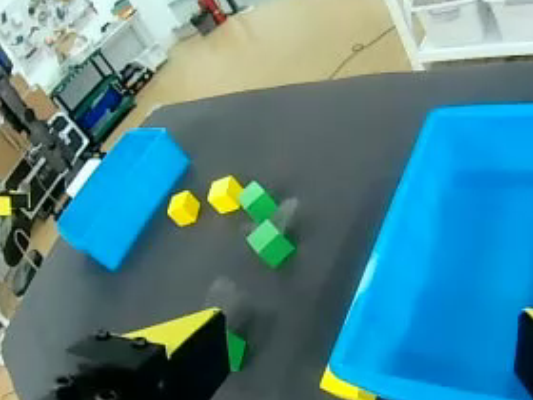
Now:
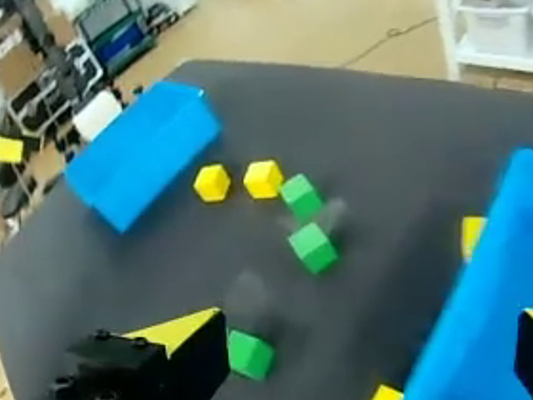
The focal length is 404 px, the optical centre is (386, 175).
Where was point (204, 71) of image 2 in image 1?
[170, 113]
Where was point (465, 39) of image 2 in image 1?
[425, 39]
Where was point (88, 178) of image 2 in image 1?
[74, 225]
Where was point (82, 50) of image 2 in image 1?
[65, 122]
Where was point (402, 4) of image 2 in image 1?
[360, 19]
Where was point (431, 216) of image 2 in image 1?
[374, 194]
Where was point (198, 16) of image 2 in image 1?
[171, 69]
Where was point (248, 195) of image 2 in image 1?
[215, 212]
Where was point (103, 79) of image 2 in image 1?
[90, 146]
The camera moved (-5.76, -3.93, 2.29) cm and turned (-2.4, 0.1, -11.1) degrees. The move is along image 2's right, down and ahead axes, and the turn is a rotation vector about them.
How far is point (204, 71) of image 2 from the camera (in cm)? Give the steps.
Match in image 1: (170, 113)
Lens distortion: too large to triangulate
Estimated depth ≈ 74.4 cm
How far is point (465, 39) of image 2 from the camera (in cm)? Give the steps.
Match in image 1: (425, 39)
Lens distortion: too large to triangulate
Estimated depth ≈ 169.1 cm
